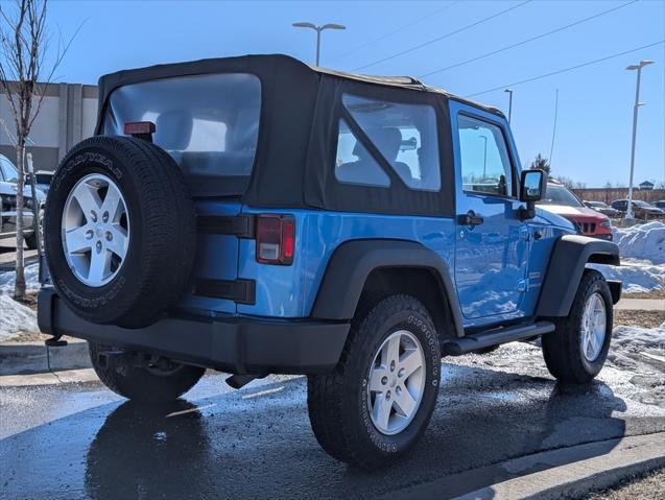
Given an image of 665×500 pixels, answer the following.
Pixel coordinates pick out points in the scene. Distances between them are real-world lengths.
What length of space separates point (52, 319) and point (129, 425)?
861 millimetres

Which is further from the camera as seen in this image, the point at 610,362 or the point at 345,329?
the point at 610,362

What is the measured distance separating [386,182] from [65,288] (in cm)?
183

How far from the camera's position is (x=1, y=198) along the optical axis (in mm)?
11773

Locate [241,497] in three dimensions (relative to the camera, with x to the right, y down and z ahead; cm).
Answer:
(-45, 121, 340)

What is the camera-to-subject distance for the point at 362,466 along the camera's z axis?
3682 millimetres

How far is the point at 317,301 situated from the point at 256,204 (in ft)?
1.88

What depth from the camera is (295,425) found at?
4.57 m

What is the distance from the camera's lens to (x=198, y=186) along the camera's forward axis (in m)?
3.71

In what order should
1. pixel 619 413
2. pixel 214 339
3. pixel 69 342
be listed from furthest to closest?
pixel 69 342 → pixel 619 413 → pixel 214 339

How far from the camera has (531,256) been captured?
17.5 ft

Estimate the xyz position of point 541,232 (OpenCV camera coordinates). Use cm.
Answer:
(164, -14, 545)

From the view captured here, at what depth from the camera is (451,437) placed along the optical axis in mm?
4430

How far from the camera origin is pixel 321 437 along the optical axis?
3621 millimetres

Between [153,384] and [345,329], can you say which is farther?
[153,384]

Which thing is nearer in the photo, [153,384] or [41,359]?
[153,384]

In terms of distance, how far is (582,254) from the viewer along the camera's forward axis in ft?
18.1

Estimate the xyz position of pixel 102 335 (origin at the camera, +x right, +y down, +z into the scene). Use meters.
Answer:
(-1.26, 0.47, 3.81)

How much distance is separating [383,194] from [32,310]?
4.75 m

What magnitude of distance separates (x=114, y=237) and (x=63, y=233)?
1.36ft

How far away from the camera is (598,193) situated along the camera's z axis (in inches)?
2511

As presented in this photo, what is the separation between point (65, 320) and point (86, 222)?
2.30ft

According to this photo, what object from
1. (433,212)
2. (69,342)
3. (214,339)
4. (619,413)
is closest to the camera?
(214,339)
